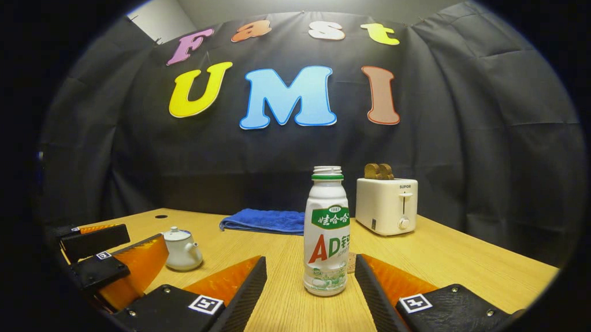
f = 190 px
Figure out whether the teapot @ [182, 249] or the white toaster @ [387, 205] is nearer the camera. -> the teapot
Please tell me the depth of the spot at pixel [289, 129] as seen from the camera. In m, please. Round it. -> 0.66 metres
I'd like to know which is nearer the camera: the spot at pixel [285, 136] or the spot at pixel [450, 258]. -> the spot at pixel [450, 258]
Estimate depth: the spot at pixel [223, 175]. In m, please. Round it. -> 0.68 metres
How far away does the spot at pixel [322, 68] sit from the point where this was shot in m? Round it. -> 0.65 metres
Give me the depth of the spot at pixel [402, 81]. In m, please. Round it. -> 0.63 metres
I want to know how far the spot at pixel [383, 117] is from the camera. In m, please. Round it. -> 0.64 metres
